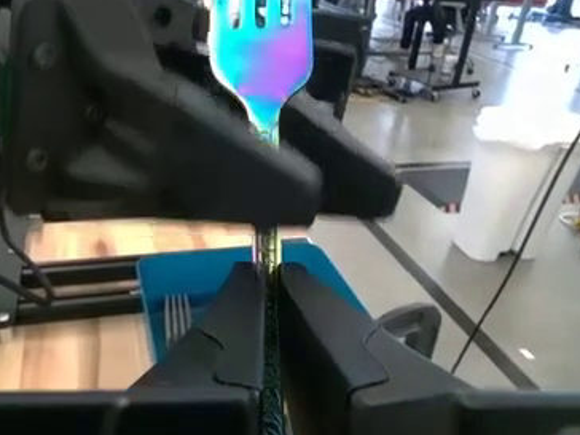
[request] What's the z-distance of the spot at x=199, y=338 from the camera?
[reply] 71 mm
[request] Need depth of the spot at x=402, y=397 from the camera.
[reply] 59 mm
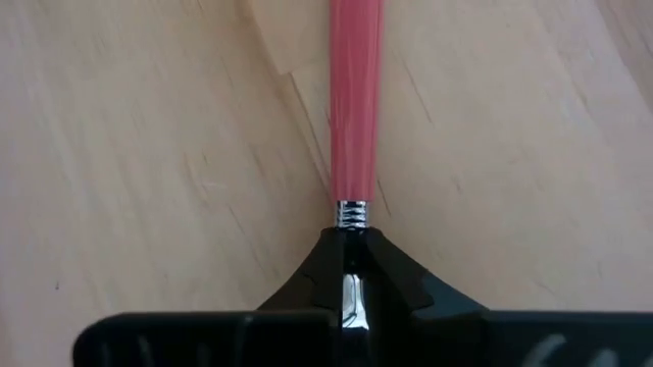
[request] What's the z-distance of the spot at x=195, y=181 from the camera?
[reply] 112 mm
[request] Need depth of the spot at x=578, y=293 from the camera.
[reply] 105 mm
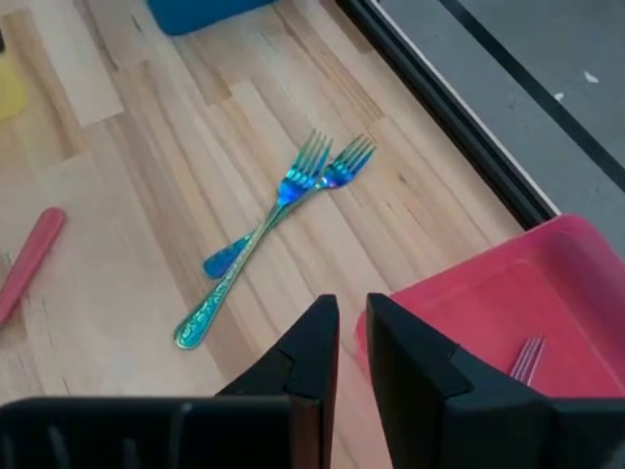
[request] What's the z-distance of the spot at x=70, y=241 from the camera?
[reply] 340 mm
[request] Need depth of the spot at x=611, y=267 from the camera.
[reply] 284 mm
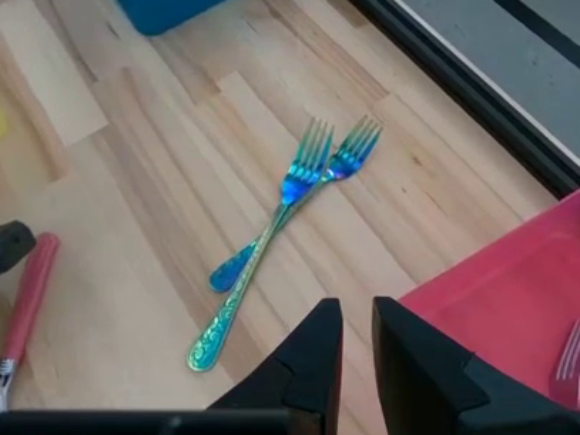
[request] What's the z-distance of the spot at x=94, y=317 from the camera?
[reply] 337 mm
[request] Need depth of the spot at x=290, y=137 from the camera.
[reply] 390 mm
